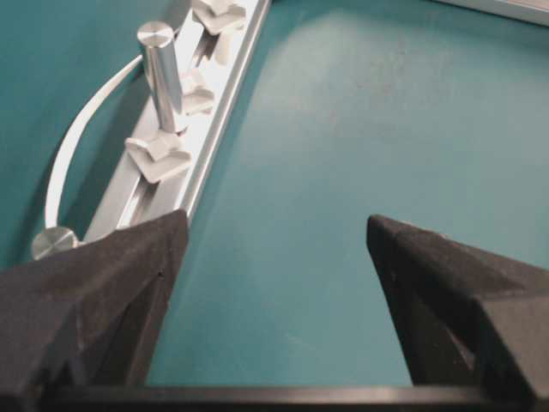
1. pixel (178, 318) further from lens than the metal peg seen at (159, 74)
yep
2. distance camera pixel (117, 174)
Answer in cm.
20.6
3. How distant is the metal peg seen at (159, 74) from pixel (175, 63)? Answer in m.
0.006
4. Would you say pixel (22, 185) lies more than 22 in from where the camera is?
nope
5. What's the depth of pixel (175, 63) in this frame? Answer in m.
0.182
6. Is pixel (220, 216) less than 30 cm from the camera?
yep
